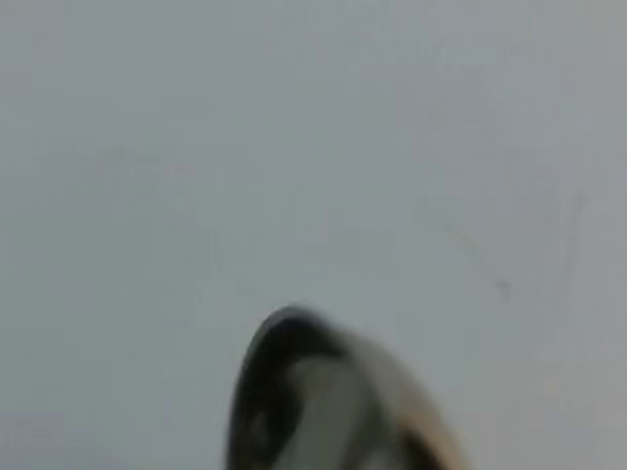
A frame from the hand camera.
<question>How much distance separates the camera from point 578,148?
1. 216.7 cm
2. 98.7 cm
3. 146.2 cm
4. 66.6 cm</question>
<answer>4</answer>
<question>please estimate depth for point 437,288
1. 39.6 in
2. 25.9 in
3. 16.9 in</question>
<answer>2</answer>
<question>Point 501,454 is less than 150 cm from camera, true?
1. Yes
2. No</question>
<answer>1</answer>
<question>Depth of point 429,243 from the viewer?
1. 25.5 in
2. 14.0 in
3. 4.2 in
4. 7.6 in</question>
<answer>1</answer>
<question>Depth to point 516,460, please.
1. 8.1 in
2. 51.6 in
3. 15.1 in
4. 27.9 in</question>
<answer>4</answer>
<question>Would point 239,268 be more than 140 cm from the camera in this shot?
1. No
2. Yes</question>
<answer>1</answer>
